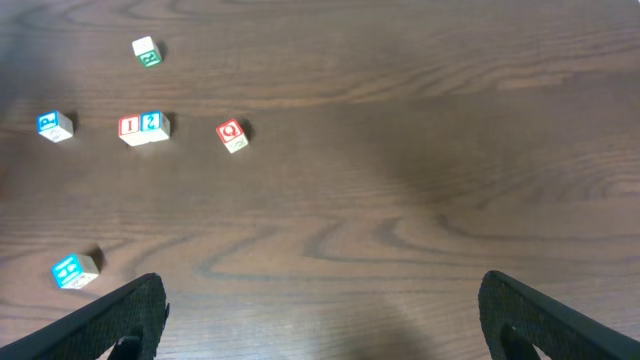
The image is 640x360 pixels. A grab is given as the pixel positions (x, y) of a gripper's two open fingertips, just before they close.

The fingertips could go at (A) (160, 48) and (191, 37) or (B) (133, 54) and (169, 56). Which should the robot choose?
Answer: B

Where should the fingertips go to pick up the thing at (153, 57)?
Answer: [[135, 61], [166, 50]]

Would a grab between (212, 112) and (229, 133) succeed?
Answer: No

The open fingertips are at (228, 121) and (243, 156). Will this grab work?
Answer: Yes

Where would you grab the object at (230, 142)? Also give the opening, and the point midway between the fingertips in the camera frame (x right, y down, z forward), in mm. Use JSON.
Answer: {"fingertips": [[218, 147], [250, 130]], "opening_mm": 51, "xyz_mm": [-118, -57, 466]}

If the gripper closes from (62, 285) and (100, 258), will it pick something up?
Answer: Yes

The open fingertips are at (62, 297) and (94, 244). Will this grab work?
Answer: Yes

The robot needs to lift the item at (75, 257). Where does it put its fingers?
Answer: [[57, 290], [104, 253]]

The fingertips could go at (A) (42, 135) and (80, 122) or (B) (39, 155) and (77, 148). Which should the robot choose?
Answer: A

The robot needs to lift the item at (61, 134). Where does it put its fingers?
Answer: [[63, 144], [65, 114]]

